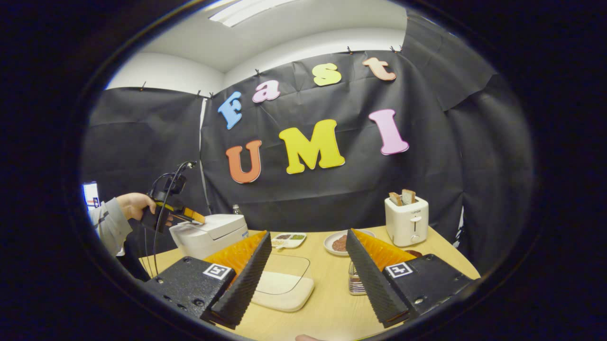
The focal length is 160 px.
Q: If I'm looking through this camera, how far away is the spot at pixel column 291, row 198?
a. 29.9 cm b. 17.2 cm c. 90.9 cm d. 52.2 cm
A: c. 90.9 cm
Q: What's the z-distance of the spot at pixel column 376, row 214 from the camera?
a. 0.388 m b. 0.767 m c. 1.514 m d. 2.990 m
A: b. 0.767 m
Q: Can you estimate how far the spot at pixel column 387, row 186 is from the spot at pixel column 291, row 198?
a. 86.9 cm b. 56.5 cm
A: b. 56.5 cm
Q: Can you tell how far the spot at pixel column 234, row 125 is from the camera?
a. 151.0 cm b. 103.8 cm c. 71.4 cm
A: b. 103.8 cm
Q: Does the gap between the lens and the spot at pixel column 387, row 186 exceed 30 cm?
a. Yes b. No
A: a. Yes
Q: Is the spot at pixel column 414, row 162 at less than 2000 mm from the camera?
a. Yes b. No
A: a. Yes
